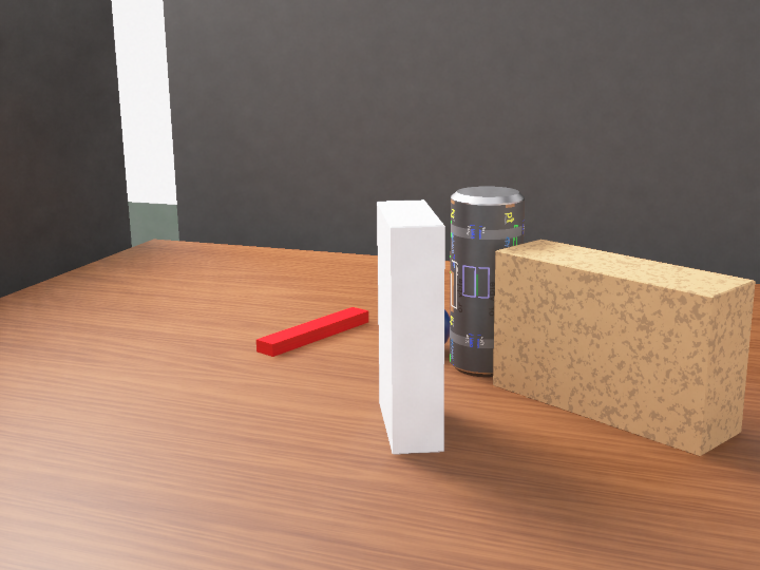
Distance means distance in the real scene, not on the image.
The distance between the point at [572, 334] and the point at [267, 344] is 251 millimeters.
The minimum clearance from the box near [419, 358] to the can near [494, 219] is 59 millimeters.
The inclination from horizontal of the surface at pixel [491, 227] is 90 degrees.
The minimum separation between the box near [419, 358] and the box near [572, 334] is 58 millimeters.
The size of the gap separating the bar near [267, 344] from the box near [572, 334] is 169 millimeters.
